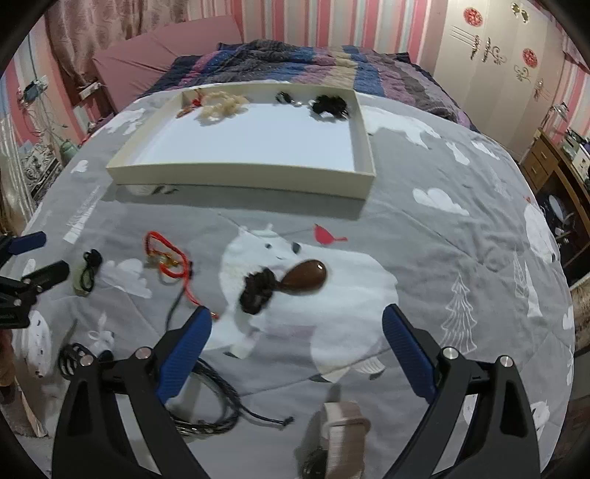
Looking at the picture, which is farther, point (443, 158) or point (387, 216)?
point (443, 158)

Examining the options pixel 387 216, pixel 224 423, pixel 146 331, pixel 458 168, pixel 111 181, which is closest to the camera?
pixel 224 423

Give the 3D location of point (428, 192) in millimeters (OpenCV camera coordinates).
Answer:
(161, -60, 237)

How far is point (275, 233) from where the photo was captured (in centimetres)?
20.1

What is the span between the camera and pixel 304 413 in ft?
0.41

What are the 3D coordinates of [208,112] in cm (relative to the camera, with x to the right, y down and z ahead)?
(-14.0, -21.0, 30.4)

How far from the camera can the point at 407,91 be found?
0.97 m

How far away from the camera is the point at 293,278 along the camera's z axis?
0.17 metres

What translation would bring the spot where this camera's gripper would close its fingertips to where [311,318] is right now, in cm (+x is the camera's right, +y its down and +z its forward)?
(1.0, 2.0, 3.3)

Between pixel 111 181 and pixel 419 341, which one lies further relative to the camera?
pixel 111 181

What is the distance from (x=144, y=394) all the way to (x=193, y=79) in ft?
5.48

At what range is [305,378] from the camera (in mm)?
138

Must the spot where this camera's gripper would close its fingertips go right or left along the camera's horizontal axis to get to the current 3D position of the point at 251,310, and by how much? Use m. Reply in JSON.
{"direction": "left", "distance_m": 0.033}

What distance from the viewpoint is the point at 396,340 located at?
0.305 ft

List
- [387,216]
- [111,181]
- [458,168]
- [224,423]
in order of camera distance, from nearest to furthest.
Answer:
1. [224,423]
2. [387,216]
3. [111,181]
4. [458,168]

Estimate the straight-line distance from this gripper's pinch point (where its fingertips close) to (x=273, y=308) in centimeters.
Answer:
4.2

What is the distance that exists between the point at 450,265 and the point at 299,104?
0.33m

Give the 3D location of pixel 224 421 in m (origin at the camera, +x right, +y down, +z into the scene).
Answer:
(-0.048, 0.121, 0.112)

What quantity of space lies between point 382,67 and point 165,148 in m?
1.79

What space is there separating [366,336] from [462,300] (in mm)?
106

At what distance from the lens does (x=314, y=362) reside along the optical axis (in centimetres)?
14.5

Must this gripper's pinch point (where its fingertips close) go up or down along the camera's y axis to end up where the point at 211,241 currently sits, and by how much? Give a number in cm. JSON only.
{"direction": "up", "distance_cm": 3.7}

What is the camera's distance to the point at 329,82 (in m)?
0.95

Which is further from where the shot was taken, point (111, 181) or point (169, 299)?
point (111, 181)

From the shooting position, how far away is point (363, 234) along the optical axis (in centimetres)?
20.3

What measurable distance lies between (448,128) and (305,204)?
38.0 cm

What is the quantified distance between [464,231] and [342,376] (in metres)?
0.20
